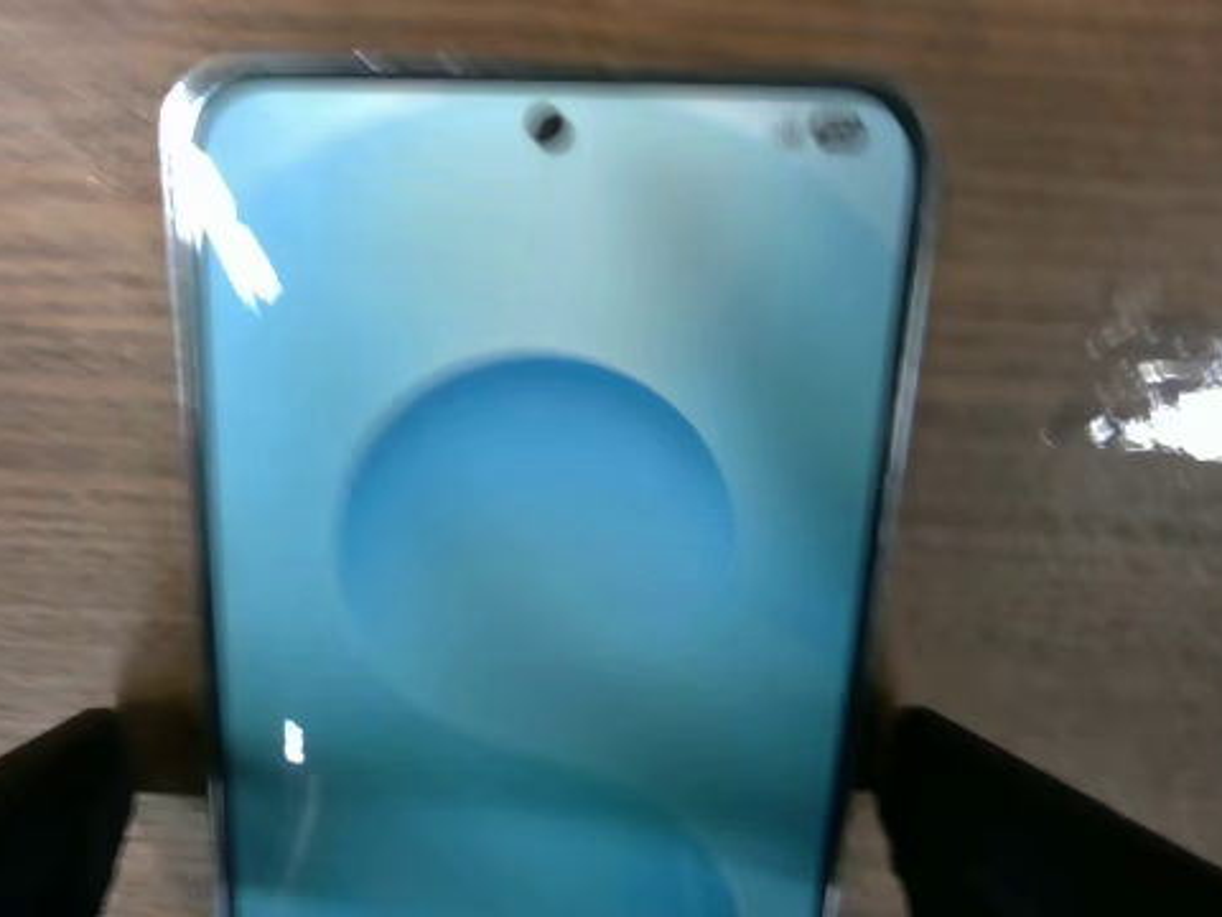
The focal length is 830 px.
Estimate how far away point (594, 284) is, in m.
0.079
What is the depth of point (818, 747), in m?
0.091
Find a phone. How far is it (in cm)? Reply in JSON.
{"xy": [551, 284], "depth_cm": 7.9}
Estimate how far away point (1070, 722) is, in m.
0.094
